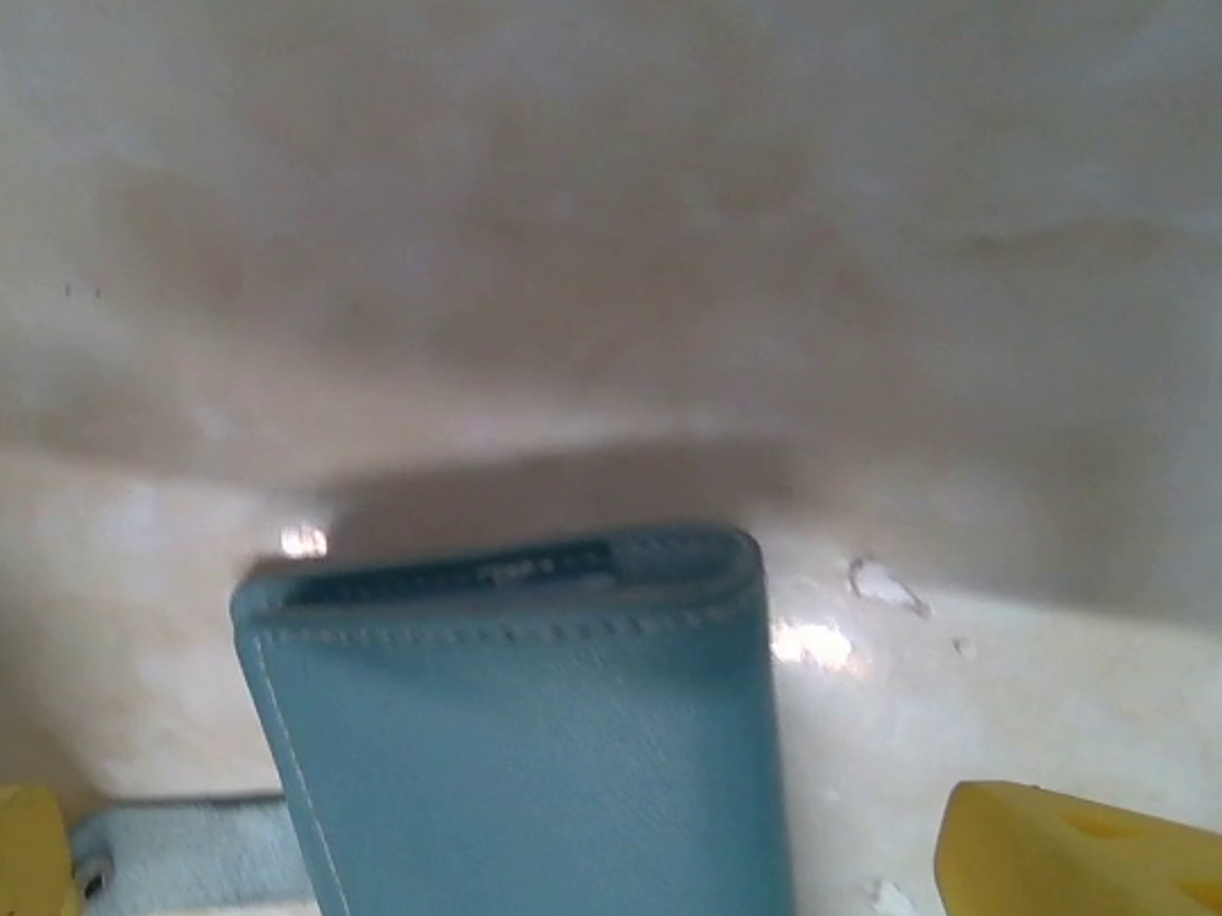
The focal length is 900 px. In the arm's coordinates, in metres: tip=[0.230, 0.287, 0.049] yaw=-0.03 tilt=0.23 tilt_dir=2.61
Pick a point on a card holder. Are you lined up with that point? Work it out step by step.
Card holder: pixel (542, 799)
Spot straight below the gripper: (530, 731)
Offset right in the image ≈ 0.001 m
Offset up in the image ≈ -0.010 m
Image right, in the arm's axes = (cos(yaw), sin(yaw)) = (cos(-0.03), sin(-0.03)) = (1.000, -0.030)
Image up, in the arm's axes = (-sin(yaw), cos(yaw)) = (0.030, 1.000)
Move = offset right × image right + offset up × image up = 0.001 × (1.000, -0.030) + (-0.010) × (0.030, 1.000) = (0.001, -0.010) m
Target = tip + move = (0.230, 0.287) + (0.001, -0.010) = (0.231, 0.277) m
Length of the move = √(0.001² + (-0.010)²) = 0.010 m
Lined up (within 0.02 m)? 0.010 < 0.02, so yes
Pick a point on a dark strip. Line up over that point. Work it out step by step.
Dark strip: pixel (497, 579)
Spot straight below the gripper: (530, 731)
Offset right in the image ≈ -0.007 m
Offset up in the image ≈ 0.013 m
Image right, in the arm's axes = (cos(yaw), sin(yaw)) = (cos(-0.03), sin(-0.03)) = (1.000, -0.030)
Image up, in the arm's axes = (-sin(yaw), cos(yaw)) = (0.030, 1.000)
Move = offset right × image right + offset up × image up = -0.007 × (1.000, -0.030) + 0.013 × (0.030, 1.000) = (-0.007, 0.013) m
Target = tip + move = (0.230, 0.287) + (-0.007, 0.013) = (0.223, 0.300) m
Length of the move = √((-0.007)² + 0.013²) = 0.015 m
Lined up already (within 0.02 m)? 0.015 < 0.02, so yes
